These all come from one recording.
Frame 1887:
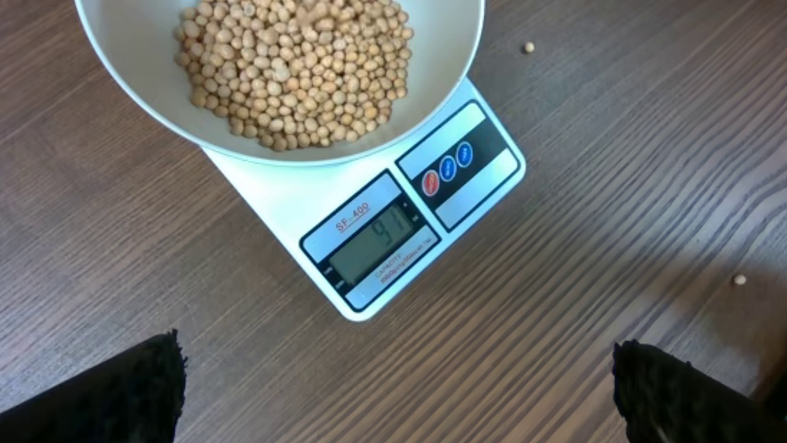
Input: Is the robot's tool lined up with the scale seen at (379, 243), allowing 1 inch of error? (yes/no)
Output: no
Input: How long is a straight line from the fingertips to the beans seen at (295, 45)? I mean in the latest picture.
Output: around 7.8 inches
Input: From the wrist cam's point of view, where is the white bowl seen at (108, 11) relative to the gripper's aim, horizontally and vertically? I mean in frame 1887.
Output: left by 4.7 inches / up by 2.3 inches
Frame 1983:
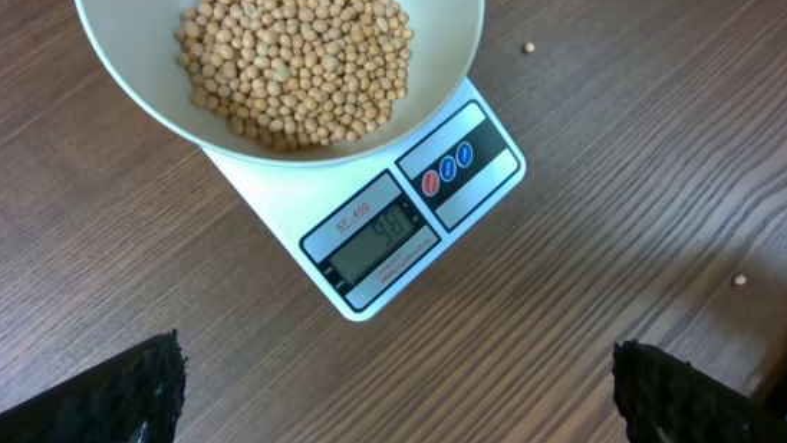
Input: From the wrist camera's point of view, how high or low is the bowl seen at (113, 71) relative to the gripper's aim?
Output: up by 1.6 inches
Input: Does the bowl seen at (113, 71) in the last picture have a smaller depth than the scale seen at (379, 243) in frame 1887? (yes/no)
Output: yes
